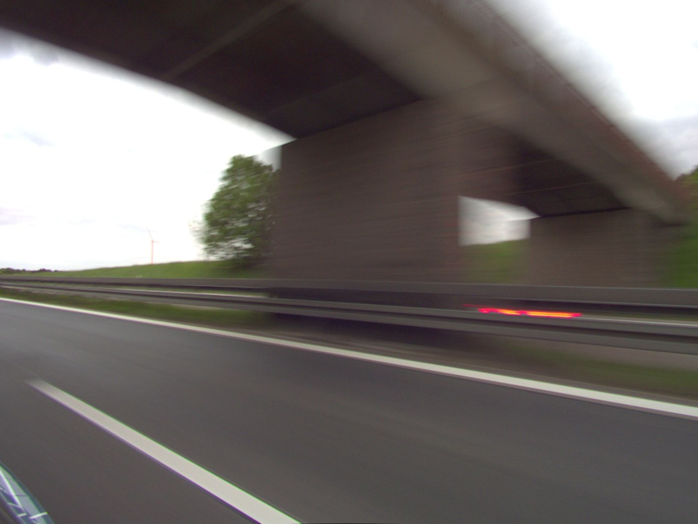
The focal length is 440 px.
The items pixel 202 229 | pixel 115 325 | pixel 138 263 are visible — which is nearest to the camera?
pixel 115 325

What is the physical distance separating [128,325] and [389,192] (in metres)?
7.38

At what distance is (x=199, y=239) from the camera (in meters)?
40.3

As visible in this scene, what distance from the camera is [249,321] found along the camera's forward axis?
10.9 meters

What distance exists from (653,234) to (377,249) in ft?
48.8

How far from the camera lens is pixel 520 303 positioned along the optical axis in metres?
8.61

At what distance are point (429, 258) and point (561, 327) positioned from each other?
2572 mm

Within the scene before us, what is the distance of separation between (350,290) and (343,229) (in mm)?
1272

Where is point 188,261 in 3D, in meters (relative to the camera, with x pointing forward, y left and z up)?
(55.59, 20.51, 0.11)

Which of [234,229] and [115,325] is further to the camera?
[234,229]

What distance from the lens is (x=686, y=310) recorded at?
698 cm

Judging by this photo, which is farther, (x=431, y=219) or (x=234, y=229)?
(x=234, y=229)

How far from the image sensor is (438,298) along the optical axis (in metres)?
7.68

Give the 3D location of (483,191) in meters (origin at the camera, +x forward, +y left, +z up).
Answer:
(7.82, -2.42, 1.22)

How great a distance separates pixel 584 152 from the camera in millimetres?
12862

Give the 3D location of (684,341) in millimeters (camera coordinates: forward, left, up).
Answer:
(4906, -3774, -869)

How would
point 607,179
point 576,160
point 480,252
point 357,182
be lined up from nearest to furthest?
point 480,252, point 357,182, point 576,160, point 607,179

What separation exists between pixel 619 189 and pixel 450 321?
1611 centimetres

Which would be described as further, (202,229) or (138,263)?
(138,263)

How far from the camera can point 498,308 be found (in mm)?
6687

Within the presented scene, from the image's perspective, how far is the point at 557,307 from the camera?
812 centimetres

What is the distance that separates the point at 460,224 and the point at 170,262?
52.2 meters

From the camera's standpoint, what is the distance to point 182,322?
11.4 m
